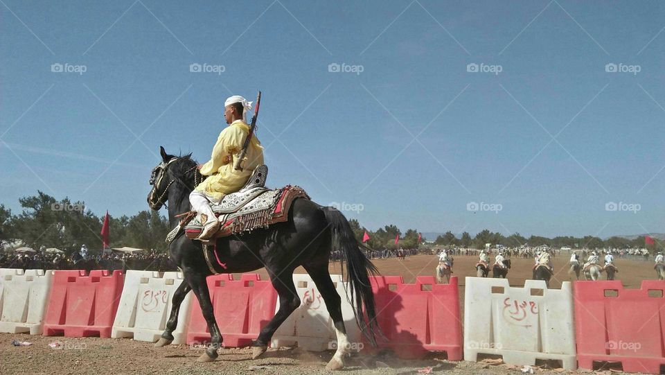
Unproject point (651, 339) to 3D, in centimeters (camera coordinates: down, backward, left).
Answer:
(185, -600, -386)

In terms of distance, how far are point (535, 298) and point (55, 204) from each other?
17272mm

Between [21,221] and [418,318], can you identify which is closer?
[418,318]

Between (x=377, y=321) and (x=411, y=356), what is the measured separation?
78 cm

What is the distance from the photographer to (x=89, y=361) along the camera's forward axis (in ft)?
20.6

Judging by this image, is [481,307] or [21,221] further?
[21,221]

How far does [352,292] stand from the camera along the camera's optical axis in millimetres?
6164

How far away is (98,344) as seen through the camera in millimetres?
7871

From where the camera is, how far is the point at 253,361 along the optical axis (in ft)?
21.5

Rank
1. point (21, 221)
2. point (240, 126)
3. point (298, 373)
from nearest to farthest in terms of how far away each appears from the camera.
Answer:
1. point (298, 373)
2. point (240, 126)
3. point (21, 221)

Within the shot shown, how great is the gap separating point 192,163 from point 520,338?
528 centimetres

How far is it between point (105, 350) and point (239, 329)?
1919mm

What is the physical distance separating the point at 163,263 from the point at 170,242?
2784 centimetres

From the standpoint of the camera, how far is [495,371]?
5.93 metres

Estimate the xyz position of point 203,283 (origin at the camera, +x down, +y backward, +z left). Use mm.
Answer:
(1299, -6723, 1755)

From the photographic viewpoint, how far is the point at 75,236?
44469mm

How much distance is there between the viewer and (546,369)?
6152mm

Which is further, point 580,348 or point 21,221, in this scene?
point 21,221

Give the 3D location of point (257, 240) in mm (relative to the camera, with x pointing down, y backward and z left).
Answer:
(681, -6398, 972)

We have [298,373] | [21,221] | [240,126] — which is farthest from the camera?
[21,221]

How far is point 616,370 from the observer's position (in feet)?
19.9

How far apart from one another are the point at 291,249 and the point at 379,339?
2.08m

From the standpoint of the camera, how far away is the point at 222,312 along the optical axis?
802 cm
